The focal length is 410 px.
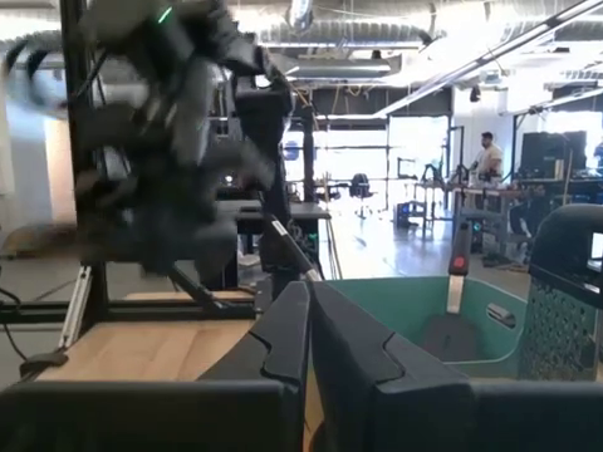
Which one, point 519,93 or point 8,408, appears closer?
point 8,408

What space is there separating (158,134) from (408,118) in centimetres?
526.0

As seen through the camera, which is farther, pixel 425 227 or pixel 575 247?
pixel 425 227

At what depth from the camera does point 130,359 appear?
1.925 feet

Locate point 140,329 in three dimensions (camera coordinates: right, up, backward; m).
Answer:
(-0.287, -0.184, -0.700)

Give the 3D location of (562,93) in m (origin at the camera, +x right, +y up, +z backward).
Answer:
(3.177, 1.621, -5.158)

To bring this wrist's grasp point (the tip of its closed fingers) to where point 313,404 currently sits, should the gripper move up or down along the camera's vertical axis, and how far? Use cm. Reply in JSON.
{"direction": "down", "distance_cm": 17.0}

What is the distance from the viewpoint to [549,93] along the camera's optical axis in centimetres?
514.2

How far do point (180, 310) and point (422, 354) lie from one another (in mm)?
737

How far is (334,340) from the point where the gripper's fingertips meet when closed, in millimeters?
32

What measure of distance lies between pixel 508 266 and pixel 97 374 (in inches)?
160.41

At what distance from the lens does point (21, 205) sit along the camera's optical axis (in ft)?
14.766

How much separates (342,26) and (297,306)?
4.516m

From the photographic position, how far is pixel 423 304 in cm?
59.8

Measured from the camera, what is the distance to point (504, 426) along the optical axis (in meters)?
0.037

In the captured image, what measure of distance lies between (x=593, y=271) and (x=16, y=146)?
17.967 ft

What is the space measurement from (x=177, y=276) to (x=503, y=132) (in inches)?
210.88

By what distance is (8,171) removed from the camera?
14.462 ft

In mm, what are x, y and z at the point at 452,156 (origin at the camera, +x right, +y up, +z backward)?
(1869, 867, -5180)

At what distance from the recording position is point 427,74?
511.6 cm

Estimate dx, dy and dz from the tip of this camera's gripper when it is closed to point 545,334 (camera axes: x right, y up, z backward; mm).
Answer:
(226, -83, -286)

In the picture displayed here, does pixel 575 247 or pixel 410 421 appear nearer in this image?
pixel 410 421

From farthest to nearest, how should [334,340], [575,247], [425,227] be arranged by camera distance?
[425,227], [575,247], [334,340]

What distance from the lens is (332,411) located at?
81 mm

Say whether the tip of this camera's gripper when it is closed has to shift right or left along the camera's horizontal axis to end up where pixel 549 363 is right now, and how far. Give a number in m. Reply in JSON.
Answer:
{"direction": "right", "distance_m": 0.224}

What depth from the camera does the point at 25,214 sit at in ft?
14.836

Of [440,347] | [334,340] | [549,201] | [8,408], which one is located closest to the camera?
[8,408]
